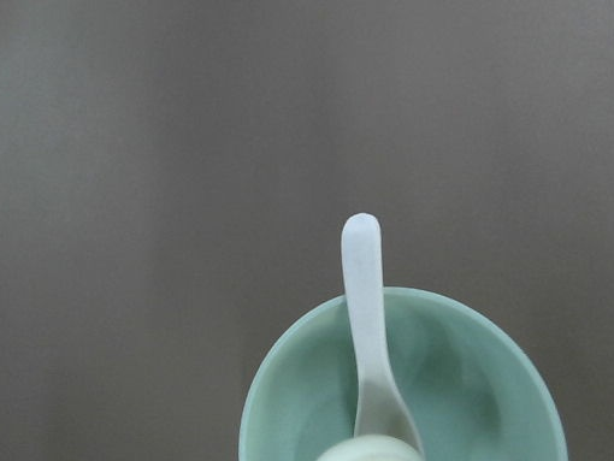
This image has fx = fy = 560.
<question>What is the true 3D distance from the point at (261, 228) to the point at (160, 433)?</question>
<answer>Roughly 13.1 cm</answer>
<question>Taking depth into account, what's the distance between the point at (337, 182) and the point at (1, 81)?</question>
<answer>Roughly 28.5 cm</answer>
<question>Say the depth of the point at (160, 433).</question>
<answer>Roughly 31.9 cm</answer>
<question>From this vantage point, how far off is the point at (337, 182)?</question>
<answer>Roughly 31.8 cm</answer>
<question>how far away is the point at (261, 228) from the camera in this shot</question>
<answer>Roughly 32.8 cm</answer>
